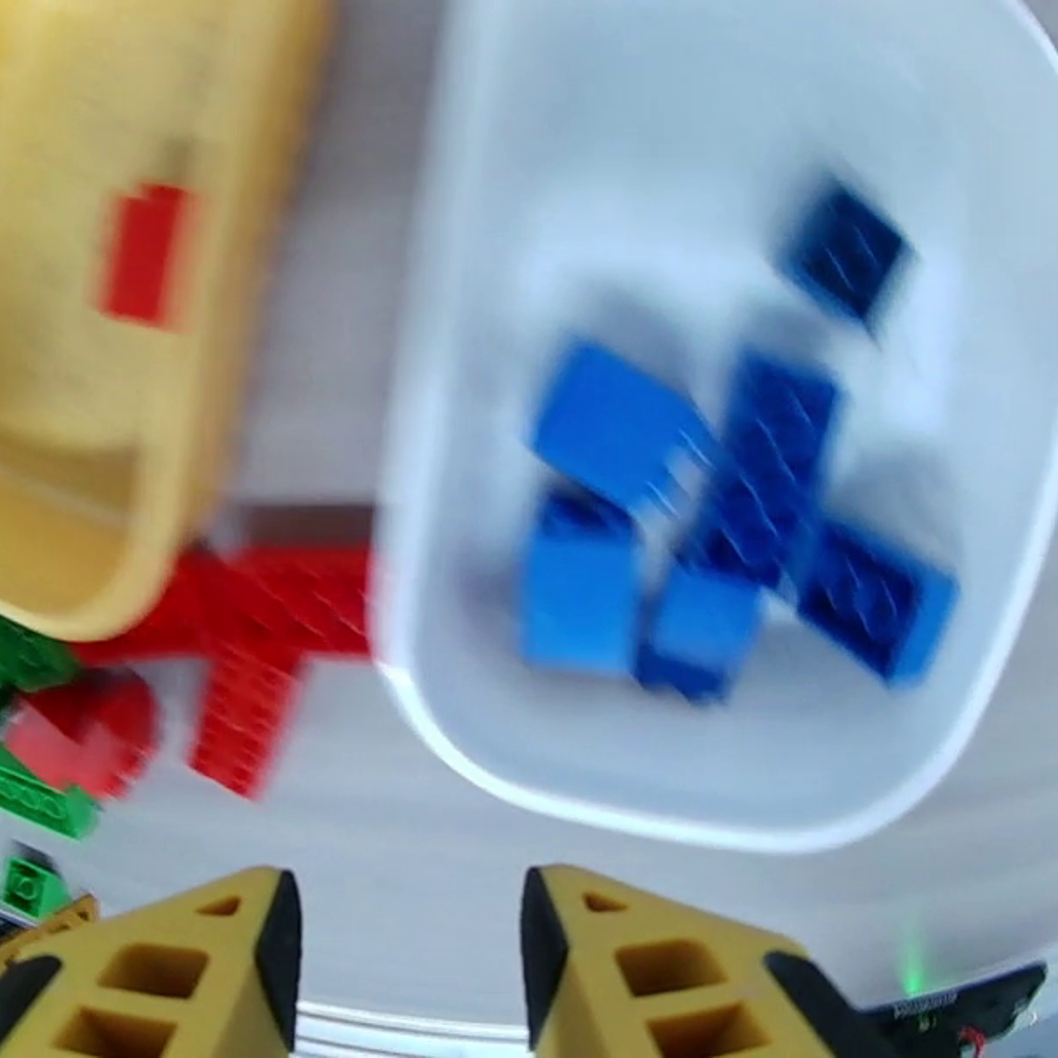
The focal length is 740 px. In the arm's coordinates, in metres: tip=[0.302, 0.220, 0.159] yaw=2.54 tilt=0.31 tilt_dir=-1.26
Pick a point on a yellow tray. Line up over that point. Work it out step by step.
Yellow tray: at (33, 439)
Where the gripper would land: (536, 603)
Error right in the image ~ -0.195 m
Error up in the image ~ 0.038 m
Image right, in the arm's axes = (cos(yaw), sin(yaw)) = (cos(2.54), sin(2.54)) = (-0.824, 0.566)
Image up, in the arm's axes = (-sin(yaw), cos(yaw)) = (-0.566, -0.824)
Move = error right * image right + error up * image up = -0.195 * (-0.824, 0.566) + 0.038 * (-0.566, -0.824) = (0.139, -0.142) m
Goal = tip + move = (0.302, 0.220) + (0.139, -0.142) = (0.441, 0.078) m
Length of the move = sqrt(0.139**2 + (-0.142)**2) = 0.199 m
Lined up already (within 0.02 m)? 0.199 >= 0.02, so no
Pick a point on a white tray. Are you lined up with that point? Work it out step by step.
White tray: at (629, 148)
Where the gripper would land: (536, 603)
Error right in the image ~ 0.024 m
Error up in the image ~ 0.127 m
Image right, in the arm's axes = (cos(yaw), sin(yaw)) = (cos(2.54), sin(2.54)) = (-0.824, 0.566)
Image up, in the arm's axes = (-sin(yaw), cos(yaw)) = (-0.566, -0.824)
Move = error right * image right + error up * image up = 0.024 * (-0.824, 0.566) + 0.127 * (-0.566, -0.824) = (-0.092, -0.091) m
Goal = tip + move = (0.302, 0.220) + (-0.092, -0.091) = (0.210, 0.129) m
Length of the move = sqrt((-0.092)**2 + (-0.091)**2) = 0.129 m
Lined up (within 0.02 m)? 0.129 >= 0.02, so no
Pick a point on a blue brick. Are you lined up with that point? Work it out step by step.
Blue brick: at (613, 427)
Where the gripper would land: (536, 603)
Error right in the image ~ 0.018 m
Error up in the image ~ 0.049 m
Image right, in the arm's axes = (cos(yaw), sin(yaw)) = (cos(2.54), sin(2.54)) = (-0.824, 0.566)
Image up, in the arm's axes = (-sin(yaw), cos(yaw)) = (-0.566, -0.824)
Move = error right * image right + error up * image up = 0.018 * (-0.824, 0.566) + 0.049 * (-0.566, -0.824) = (-0.043, -0.030) m
Goal = tip + move = (0.302, 0.220) + (-0.043, -0.030) = (0.259, 0.190) m
Length of the move = sqrt((-0.043)**2 + (-0.030)**2) = 0.052 m
Lined up (within 0.02 m)? 0.052 >= 0.02, so no
